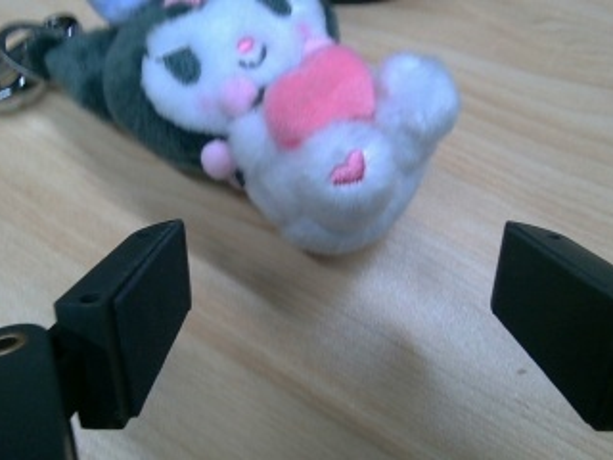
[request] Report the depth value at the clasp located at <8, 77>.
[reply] Approximately 5.7 in.
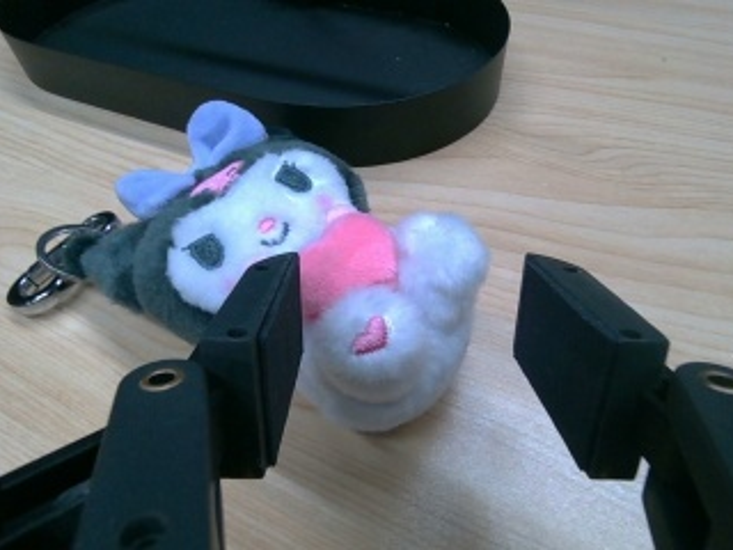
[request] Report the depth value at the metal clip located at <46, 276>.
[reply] Approximately 6.9 in.
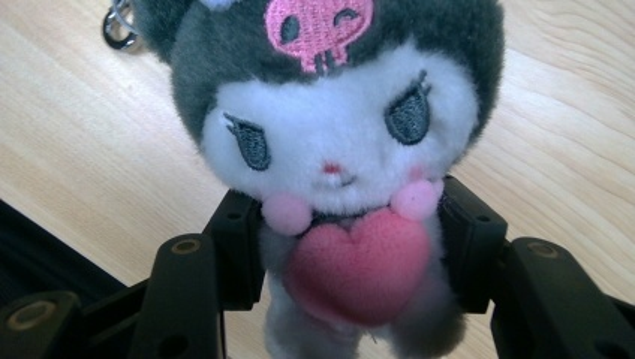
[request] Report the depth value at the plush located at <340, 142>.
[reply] Approximately 2.4 in.
